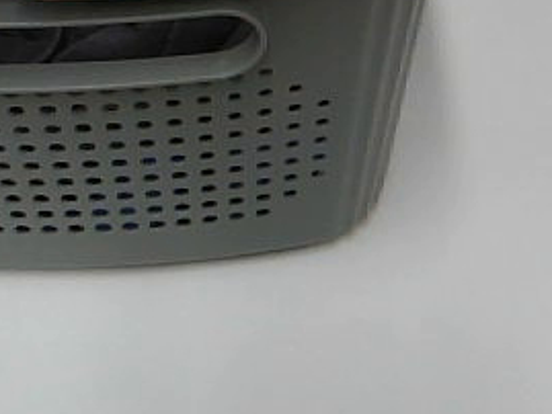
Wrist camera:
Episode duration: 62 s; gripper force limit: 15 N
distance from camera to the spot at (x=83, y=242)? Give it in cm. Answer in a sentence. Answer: The distance from the camera to the spot at (x=83, y=242) is 39.0 centimeters.
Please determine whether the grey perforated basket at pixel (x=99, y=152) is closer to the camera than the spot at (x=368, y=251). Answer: yep
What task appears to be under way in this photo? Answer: Unclear; possibly handling a basket
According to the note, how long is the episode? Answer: The episode lasts 62 seconds.
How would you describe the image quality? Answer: Slightly soft and low-resolution
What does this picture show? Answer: Part of a grey plastic basket with rows of small holes and a handle slot, resting on a plain white surface.
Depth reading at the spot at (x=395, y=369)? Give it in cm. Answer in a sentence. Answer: The photo places the spot at (x=395, y=369) at a depth of 39.4 centimeters.
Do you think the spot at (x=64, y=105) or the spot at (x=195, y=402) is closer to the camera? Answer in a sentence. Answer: Between the spot at (x=64, y=105) and the spot at (x=195, y=402), the one more in the foreground is the spot at (x=64, y=105).
